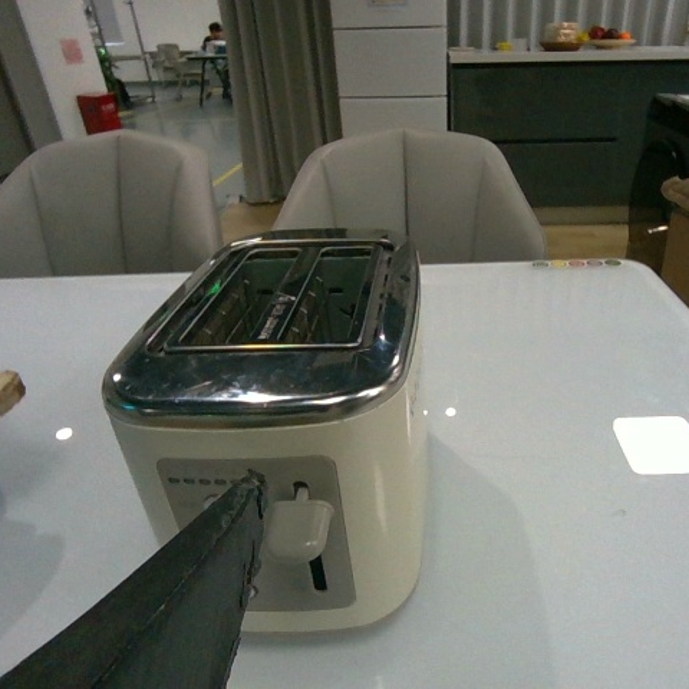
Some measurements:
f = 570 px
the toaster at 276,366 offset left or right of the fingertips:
8 cm to the left
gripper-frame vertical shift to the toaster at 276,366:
7 cm down
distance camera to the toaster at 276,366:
27 cm
